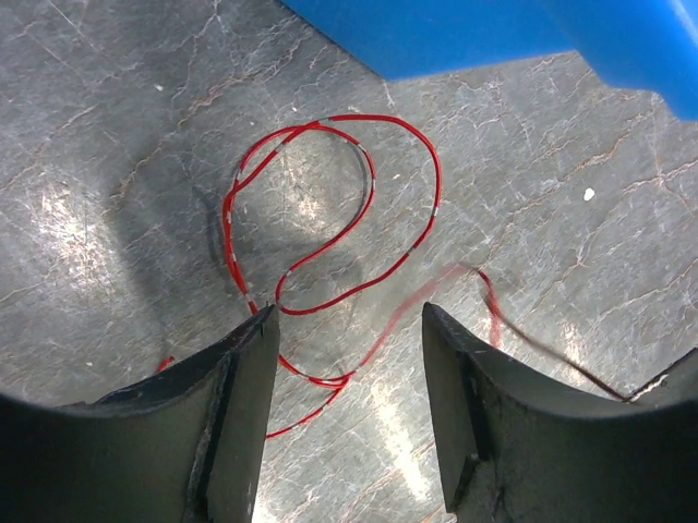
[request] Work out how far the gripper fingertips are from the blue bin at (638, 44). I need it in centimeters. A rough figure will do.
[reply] The fingertips are 11 centimeters from the blue bin at (638, 44).
